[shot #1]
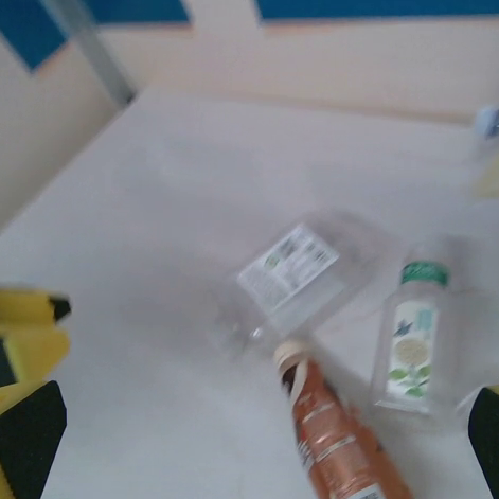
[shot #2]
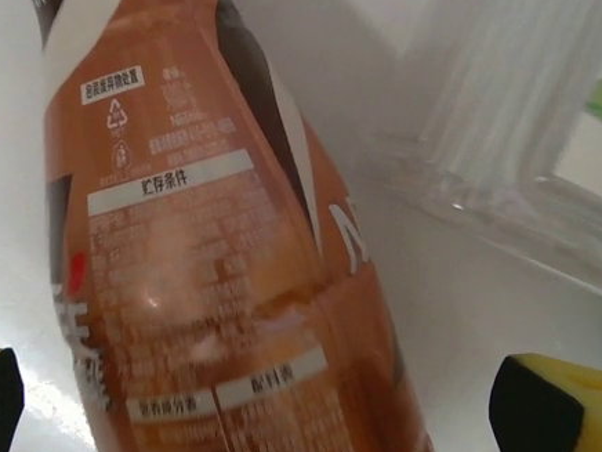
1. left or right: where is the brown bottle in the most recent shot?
left
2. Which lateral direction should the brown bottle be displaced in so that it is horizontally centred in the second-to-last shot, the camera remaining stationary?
left
